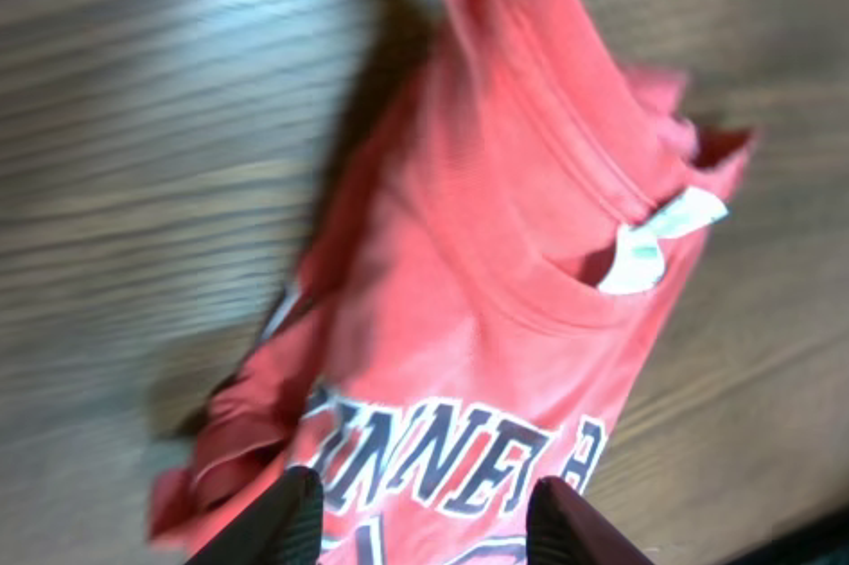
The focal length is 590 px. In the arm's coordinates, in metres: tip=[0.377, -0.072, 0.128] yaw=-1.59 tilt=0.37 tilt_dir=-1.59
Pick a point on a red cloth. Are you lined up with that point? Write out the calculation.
Red cloth: pixel (437, 384)
Spot straight below the gripper: (290, 226)
Gap right in the picture ≈ 0.036 m
Gap up in the picture ≈ -0.040 m
Picture right, in the arm's axes = (cos(yaw), sin(yaw)) = (cos(-1.59), sin(-1.59)) = (-0.019, -1.000)
Picture up, in the arm's axes = (-sin(yaw), cos(yaw)) = (1.000, -0.019)
Move = gap right * picture right + gap up * picture up = 0.036 * (-0.019, -1.000) + (-0.040) * (1.000, -0.019) = (-0.041, -0.035) m
New position = tip + move = (0.377, -0.072) + (-0.041, -0.035) = (0.336, -0.107) m
Length of the move = sqrt((-0.041)^2 + (-0.035)^2) = 0.054 m
Lined up (within 0.02 m)? 0.054 >= 0.02, so no
